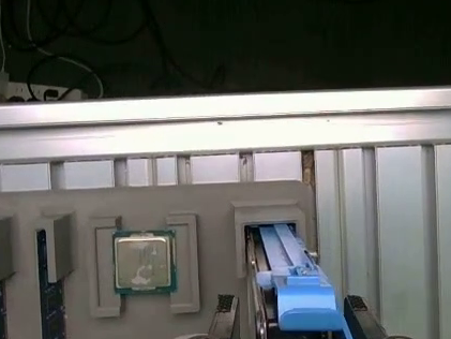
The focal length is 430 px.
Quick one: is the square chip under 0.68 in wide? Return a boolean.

False

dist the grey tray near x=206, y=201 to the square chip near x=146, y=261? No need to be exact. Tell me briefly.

Roughly 2 in.

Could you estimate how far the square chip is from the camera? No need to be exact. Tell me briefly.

Roughly 10 in.

